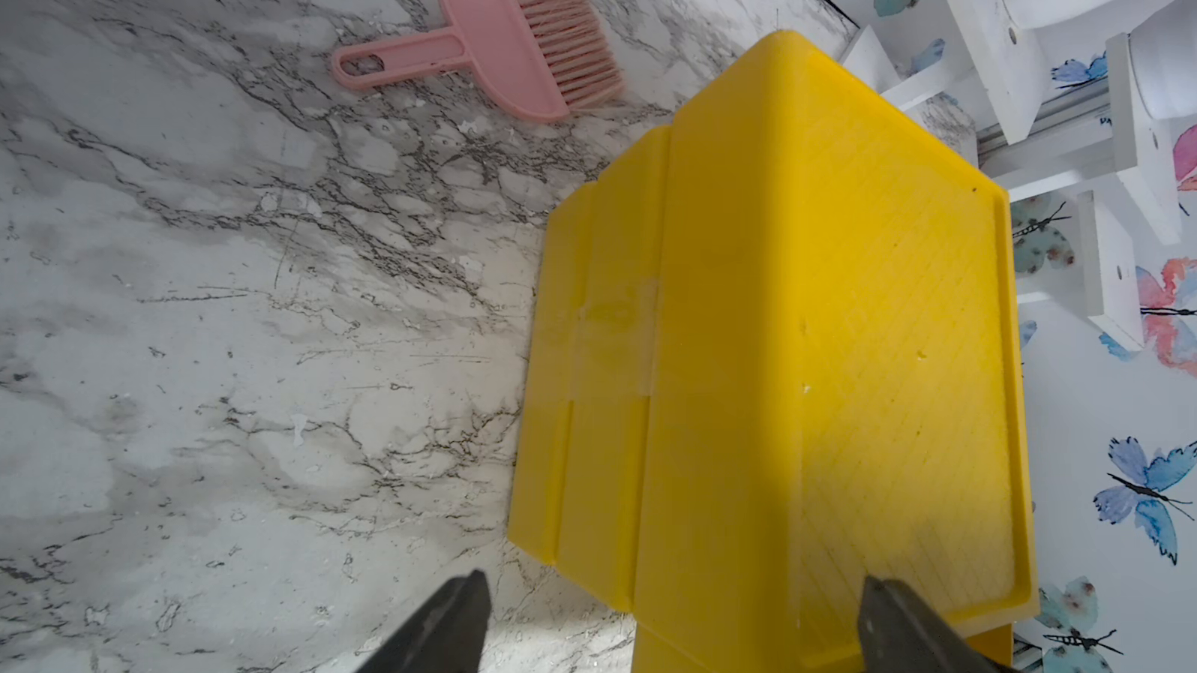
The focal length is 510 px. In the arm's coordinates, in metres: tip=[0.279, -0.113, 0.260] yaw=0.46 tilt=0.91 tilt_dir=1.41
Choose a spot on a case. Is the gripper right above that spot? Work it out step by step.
Case: pixel (841, 360)
Where the gripper would land: (415, 490)
Offset right in the picture ≈ 0.086 m
Offset up in the picture ≈ 0.051 m
Picture right, in the arm's axes = (cos(yaw), sin(yaw)) = (cos(0.46), sin(0.46)) = (0.896, 0.444)
Picture up, in the arm's axes = (-sin(yaw), cos(yaw)) = (-0.444, 0.896)
Move = offset right * picture right + offset up * picture up = 0.086 * (0.896, 0.444) + 0.051 * (-0.444, 0.896) = (0.054, 0.084) m
New position = tip + move = (0.279, -0.113) + (0.054, 0.084) = (0.333, -0.029) m
Distance to move = sqrt(0.054^2 + 0.084^2) = 0.100 m
Lined up (within 0.02 m)? 0.100 >= 0.02, so no
